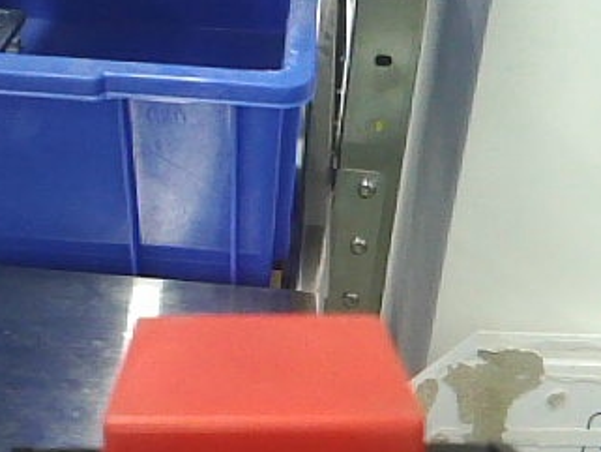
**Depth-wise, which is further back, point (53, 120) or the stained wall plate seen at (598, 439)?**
It's the stained wall plate seen at (598, 439).

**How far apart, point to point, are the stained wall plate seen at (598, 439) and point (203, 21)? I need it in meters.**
Somewhere around 0.558 m.

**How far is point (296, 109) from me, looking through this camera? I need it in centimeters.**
Point (296, 109) sits about 54.8 cm away.

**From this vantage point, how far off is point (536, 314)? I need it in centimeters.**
Close to 83.7 cm.

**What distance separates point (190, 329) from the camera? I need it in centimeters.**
Looks like 12.1 cm.

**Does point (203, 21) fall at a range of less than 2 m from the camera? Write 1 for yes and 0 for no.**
1

